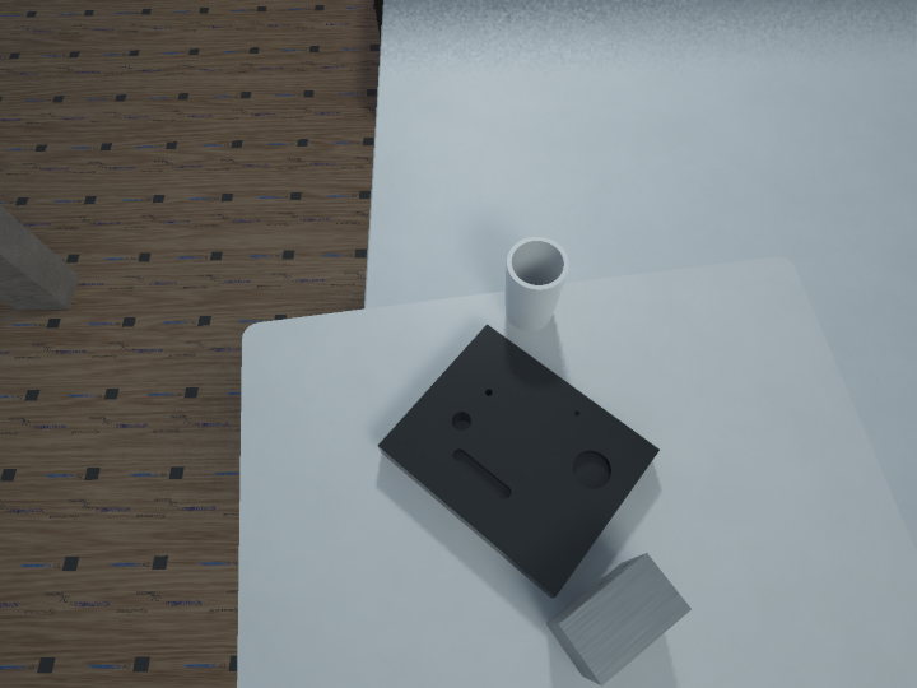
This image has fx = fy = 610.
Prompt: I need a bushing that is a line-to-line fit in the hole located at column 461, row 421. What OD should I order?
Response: Around 18mm.

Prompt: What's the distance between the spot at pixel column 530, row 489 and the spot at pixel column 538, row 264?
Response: Around 219mm.

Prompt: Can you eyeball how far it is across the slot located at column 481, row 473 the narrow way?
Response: Around 12mm.

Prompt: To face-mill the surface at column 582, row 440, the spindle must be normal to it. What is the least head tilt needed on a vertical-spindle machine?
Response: Around 0 deg.

